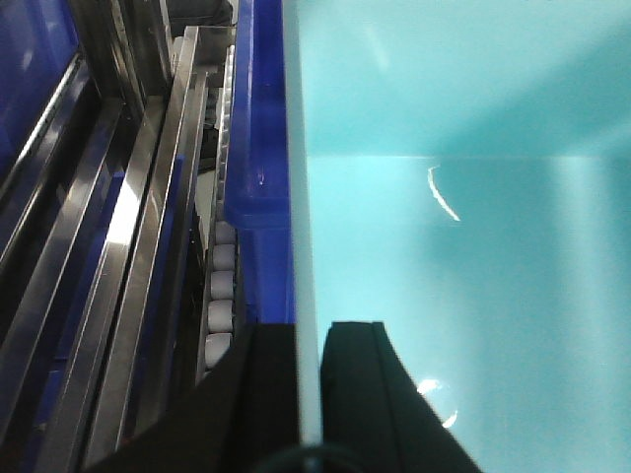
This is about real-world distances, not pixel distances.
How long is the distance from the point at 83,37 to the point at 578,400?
0.670m

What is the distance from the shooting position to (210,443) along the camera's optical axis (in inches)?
2.78

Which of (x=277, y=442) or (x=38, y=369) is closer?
(x=277, y=442)

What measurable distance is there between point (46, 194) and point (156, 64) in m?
0.264

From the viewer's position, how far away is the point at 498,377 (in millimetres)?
205

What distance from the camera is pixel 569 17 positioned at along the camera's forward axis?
0.703 feet

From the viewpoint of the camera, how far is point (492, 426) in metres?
0.201

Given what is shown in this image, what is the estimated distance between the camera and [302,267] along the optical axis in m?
0.111

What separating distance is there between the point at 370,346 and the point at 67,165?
22.97 inches

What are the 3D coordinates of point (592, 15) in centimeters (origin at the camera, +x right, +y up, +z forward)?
(12.6, 8.8, 21.4)

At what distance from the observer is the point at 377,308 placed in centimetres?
21.5

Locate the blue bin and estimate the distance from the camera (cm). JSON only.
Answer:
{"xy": [464, 246], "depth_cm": 22.0}

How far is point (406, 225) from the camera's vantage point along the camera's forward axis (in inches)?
9.07

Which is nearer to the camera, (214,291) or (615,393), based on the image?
(615,393)

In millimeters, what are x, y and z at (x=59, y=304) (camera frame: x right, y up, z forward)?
(-215, -78, 436)

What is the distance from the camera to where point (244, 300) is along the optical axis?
495mm

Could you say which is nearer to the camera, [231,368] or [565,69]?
[231,368]

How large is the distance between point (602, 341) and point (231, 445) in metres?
0.196
